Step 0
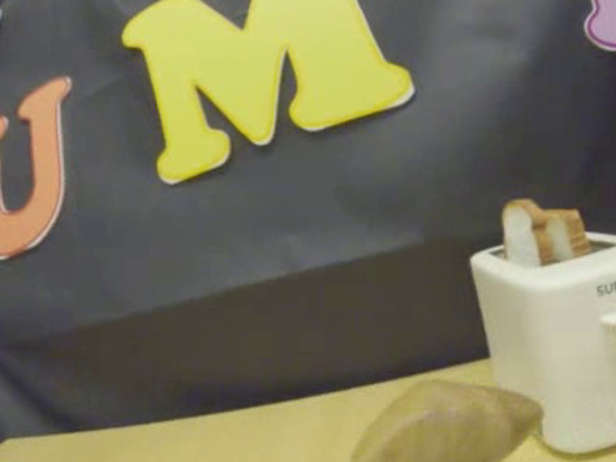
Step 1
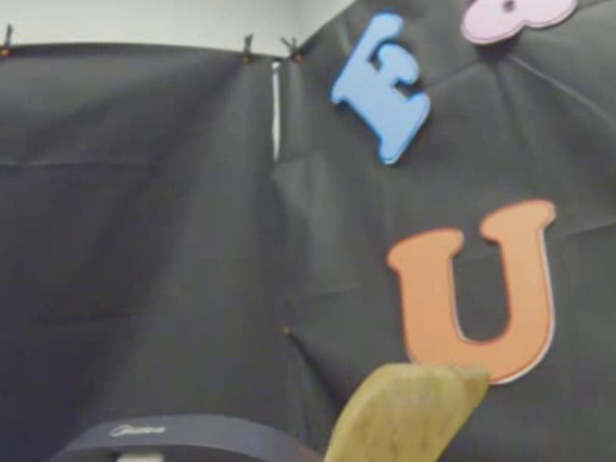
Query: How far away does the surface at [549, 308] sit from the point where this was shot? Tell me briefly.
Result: Somewhere near 69.0 cm.
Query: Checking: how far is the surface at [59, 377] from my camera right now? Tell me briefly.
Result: Approximately 96.3 cm.
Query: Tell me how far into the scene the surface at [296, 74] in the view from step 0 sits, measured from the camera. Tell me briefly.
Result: Estimated at 59.2 cm.
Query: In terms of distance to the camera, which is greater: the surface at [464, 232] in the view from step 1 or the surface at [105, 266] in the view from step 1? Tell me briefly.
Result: It's the surface at [105, 266] in the view from step 1.
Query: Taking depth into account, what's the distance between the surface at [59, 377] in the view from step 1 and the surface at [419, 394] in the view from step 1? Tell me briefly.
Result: Estimated: 107.0 cm.
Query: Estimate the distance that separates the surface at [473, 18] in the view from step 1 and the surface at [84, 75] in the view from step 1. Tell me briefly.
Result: Around 96.1 cm.
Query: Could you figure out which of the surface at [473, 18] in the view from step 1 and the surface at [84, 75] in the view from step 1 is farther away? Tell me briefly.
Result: The farther one is the surface at [84, 75] in the view from step 1.
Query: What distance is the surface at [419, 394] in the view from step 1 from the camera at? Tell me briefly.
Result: Estimated at 9.8 cm.
